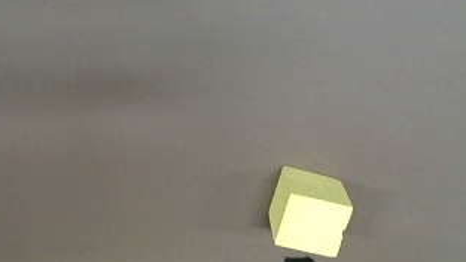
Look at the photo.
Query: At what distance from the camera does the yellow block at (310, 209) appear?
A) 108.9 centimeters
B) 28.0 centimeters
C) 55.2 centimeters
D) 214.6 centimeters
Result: C
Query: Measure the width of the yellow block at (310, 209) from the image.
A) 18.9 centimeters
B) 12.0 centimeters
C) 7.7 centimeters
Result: C
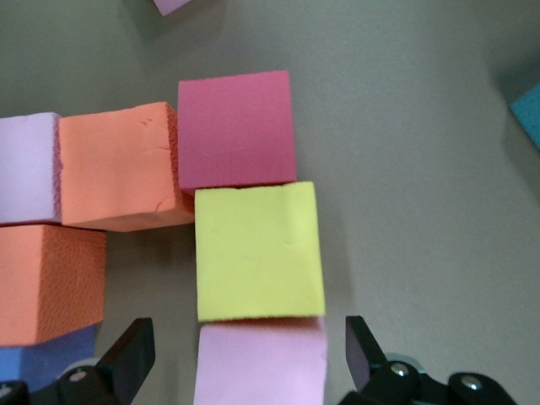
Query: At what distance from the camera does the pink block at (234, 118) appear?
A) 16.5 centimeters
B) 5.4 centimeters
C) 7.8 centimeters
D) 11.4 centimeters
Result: A
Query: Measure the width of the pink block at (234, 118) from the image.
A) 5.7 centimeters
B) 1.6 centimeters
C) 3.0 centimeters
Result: A
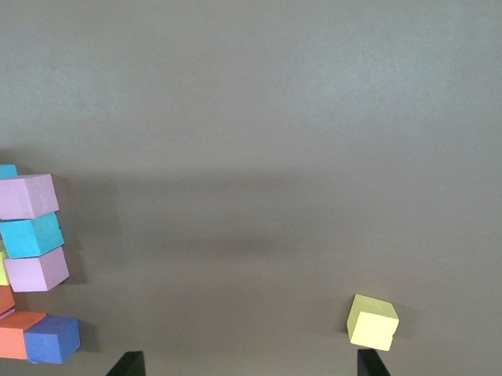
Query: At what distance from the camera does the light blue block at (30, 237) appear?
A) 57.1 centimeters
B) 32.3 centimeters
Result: A
